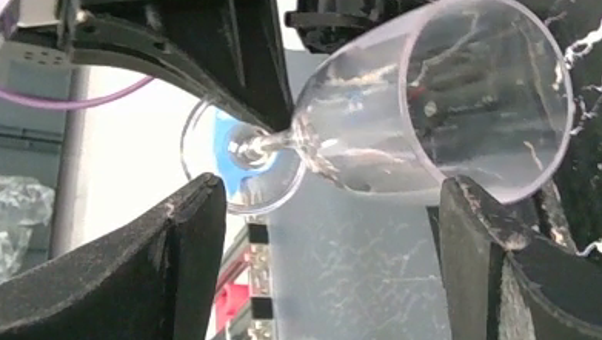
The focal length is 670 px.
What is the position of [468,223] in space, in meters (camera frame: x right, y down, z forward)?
(0.028, 0.009, 0.108)

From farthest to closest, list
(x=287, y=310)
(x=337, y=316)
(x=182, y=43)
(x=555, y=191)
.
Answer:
1. (x=287, y=310)
2. (x=337, y=316)
3. (x=555, y=191)
4. (x=182, y=43)

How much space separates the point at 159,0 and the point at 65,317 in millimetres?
271

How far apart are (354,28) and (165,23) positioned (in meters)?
0.225

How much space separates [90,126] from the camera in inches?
101.44

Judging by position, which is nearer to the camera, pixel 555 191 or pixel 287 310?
pixel 555 191

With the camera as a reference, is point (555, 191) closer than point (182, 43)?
No

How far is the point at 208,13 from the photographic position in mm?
340

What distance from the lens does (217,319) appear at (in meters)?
1.128

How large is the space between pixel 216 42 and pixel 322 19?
0.199 metres

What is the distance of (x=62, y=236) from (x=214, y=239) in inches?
91.67

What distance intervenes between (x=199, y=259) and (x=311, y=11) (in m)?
0.440

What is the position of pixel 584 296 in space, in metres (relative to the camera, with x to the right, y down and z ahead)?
(0.033, 0.015, 0.076)

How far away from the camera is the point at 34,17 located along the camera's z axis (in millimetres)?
328

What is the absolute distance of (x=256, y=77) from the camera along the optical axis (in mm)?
345

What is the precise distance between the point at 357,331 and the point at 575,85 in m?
0.358

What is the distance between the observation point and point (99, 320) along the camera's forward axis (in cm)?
7.8

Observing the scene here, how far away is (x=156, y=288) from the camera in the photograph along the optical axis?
0.099m

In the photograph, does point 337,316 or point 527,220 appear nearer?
point 527,220

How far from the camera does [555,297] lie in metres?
0.075

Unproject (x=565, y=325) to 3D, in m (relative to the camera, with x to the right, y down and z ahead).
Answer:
(0.025, 0.014, 0.061)

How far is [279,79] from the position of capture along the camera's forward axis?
35.0 cm

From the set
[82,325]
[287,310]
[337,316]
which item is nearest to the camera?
[82,325]
